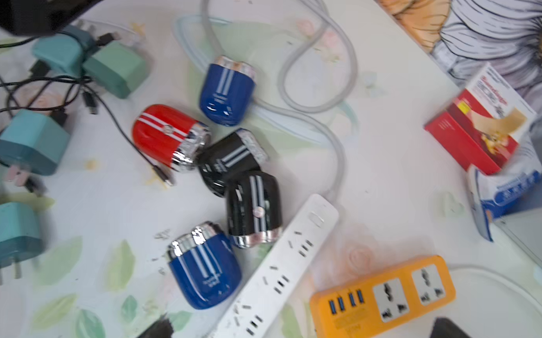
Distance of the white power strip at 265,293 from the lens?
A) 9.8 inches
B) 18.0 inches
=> A
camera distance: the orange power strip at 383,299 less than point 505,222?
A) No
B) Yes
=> B
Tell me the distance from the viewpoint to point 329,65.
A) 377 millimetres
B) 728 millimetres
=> A
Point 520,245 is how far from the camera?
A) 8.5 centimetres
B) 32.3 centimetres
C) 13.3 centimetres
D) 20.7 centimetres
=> B
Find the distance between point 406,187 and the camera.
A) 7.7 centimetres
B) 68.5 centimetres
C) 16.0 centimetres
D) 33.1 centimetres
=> D
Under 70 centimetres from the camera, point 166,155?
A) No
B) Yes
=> B
